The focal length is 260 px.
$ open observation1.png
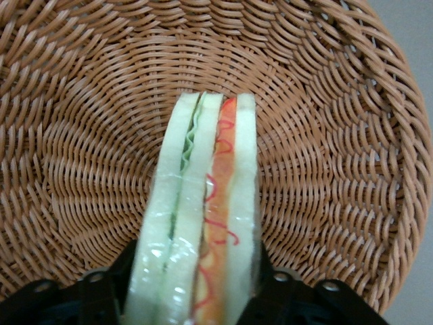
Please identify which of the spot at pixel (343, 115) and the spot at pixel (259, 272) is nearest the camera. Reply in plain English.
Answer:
The nearer one is the spot at pixel (259, 272).
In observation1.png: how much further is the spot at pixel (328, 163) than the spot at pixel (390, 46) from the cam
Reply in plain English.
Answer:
Something like 60 mm.
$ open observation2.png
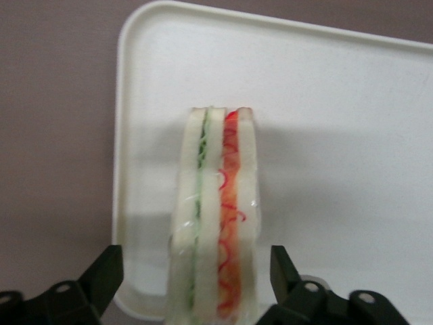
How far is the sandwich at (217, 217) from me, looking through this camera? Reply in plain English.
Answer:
Roughly 149 mm.
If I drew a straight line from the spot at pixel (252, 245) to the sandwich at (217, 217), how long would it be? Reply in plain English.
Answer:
I get 26 mm.
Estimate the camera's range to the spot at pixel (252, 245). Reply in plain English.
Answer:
Looks like 150 mm.
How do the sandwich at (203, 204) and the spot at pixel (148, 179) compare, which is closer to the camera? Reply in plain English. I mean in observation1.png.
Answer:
The sandwich at (203, 204) is closer.
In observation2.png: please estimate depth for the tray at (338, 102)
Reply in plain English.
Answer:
Around 208 mm.
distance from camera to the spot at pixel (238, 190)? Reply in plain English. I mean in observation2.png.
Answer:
Looks like 157 mm.
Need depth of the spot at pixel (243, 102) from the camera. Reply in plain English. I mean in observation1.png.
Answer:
Estimated at 151 mm.
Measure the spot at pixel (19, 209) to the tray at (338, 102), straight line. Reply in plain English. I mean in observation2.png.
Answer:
I get 283 mm.
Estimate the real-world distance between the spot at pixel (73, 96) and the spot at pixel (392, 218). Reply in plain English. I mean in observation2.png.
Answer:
My estimate is 292 mm.
